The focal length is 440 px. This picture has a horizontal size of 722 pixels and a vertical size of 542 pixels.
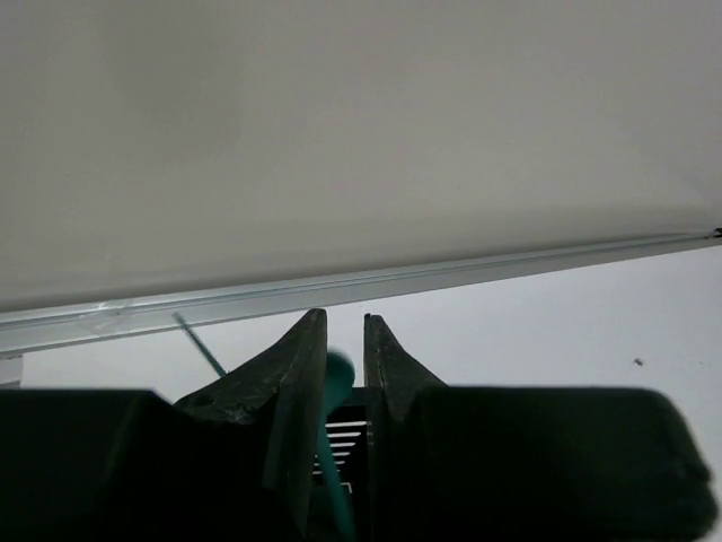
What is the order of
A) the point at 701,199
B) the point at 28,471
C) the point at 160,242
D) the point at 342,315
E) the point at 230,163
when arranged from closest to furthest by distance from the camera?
the point at 28,471 → the point at 230,163 → the point at 160,242 → the point at 342,315 → the point at 701,199

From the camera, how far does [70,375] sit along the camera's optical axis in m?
0.327

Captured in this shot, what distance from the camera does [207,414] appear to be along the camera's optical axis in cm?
6.7

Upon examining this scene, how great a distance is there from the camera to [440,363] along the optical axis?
423mm

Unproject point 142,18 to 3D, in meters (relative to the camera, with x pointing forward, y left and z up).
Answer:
(0.259, 0.129, 0.152)

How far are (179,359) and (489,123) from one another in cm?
34.7

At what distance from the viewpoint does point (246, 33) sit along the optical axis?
285 millimetres

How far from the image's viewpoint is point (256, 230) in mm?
416

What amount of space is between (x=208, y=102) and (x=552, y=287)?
449 millimetres

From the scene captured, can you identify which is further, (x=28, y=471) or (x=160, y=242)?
(x=160, y=242)

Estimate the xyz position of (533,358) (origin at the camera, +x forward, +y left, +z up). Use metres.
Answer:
(0.458, -0.178, -0.086)

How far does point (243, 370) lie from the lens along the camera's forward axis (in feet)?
0.313

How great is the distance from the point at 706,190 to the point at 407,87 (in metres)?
0.594

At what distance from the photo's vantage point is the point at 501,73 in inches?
14.97

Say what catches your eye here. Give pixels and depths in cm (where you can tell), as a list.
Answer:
- teal spoon (340, 368)
- metal rail (340, 296): 46.4 cm

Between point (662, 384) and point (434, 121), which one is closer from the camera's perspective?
point (434, 121)

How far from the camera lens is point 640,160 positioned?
1.819 ft

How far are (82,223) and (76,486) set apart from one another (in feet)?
1.232
